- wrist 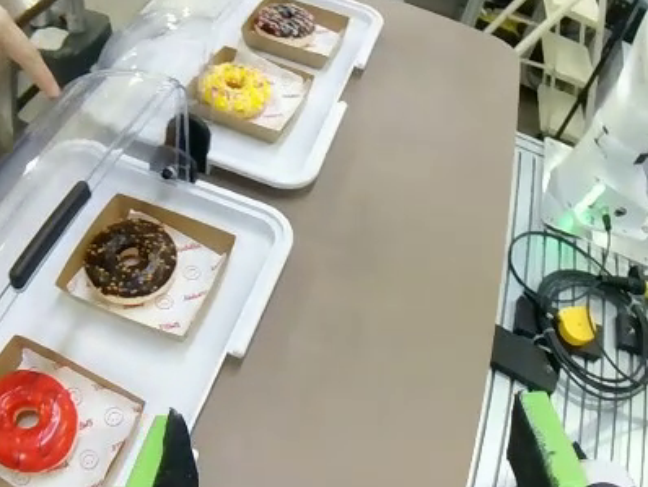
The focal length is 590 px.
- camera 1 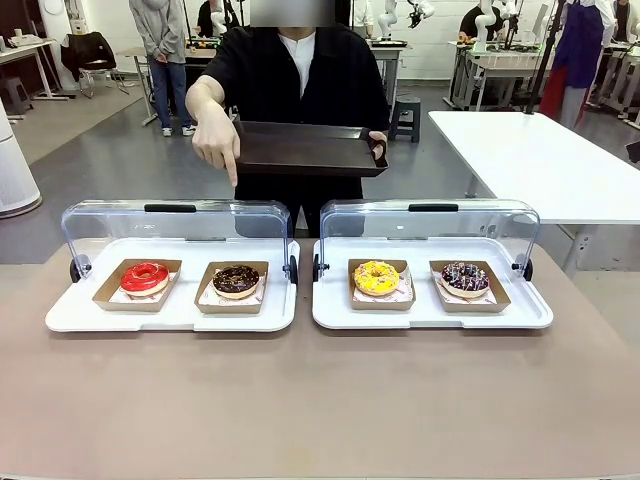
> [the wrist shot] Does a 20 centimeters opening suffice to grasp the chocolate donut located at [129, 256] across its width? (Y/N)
Y
